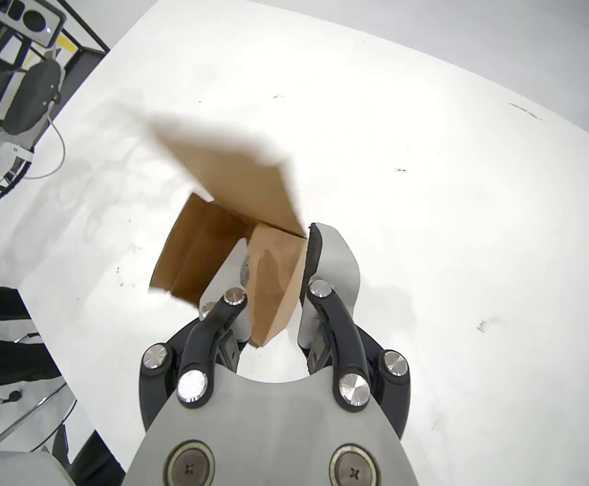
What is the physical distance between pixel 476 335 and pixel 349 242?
132mm

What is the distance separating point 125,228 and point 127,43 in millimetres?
370

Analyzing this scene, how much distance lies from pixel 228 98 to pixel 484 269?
0.348 m

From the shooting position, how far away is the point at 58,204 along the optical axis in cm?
33.5

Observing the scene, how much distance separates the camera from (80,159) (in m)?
0.345

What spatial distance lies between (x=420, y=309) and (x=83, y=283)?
0.393 m

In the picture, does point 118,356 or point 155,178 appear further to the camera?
point 155,178

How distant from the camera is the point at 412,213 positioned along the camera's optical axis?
0.214 meters

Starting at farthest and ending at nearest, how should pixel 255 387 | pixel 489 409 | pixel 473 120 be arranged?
1. pixel 473 120
2. pixel 489 409
3. pixel 255 387

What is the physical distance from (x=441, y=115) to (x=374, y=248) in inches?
6.36

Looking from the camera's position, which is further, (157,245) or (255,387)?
(157,245)

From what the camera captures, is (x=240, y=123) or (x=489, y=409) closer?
(x=489, y=409)

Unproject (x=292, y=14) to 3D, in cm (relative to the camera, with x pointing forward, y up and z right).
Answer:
(29.8, 31.3, 1.4)

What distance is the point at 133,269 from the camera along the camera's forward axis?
0.274m

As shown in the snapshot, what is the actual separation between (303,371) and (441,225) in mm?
187

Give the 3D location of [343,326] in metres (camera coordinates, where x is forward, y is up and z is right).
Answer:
(0.074, -0.030, 0.020)

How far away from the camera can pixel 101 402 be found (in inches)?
9.72

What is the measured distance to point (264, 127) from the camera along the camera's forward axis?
0.274 m

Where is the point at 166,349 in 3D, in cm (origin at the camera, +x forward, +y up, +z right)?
(7.5, -3.8, -3.9)

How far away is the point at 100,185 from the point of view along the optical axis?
320 mm

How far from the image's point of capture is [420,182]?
0.714 feet

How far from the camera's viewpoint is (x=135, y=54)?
1.229 ft

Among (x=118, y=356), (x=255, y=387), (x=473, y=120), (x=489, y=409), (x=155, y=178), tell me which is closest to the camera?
(x=255, y=387)
